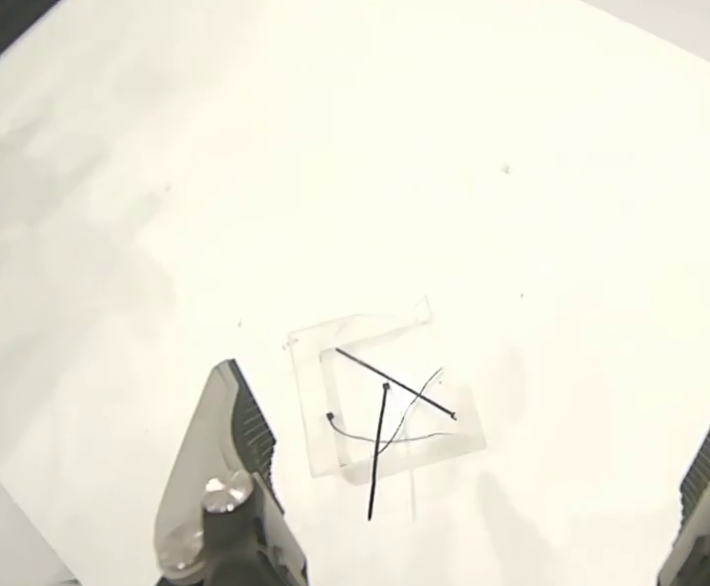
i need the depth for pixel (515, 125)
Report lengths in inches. Approximately 14.9 inches.
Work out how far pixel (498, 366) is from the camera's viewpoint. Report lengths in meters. 0.308 meters, roughly.
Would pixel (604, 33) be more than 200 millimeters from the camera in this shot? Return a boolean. True
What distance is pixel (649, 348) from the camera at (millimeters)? I'd estimate 282 millimeters.
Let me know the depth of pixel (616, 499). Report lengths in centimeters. Pixel (616, 499) sits about 25.5 centimeters away.
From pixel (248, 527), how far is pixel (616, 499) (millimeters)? I'd say 262 millimeters.
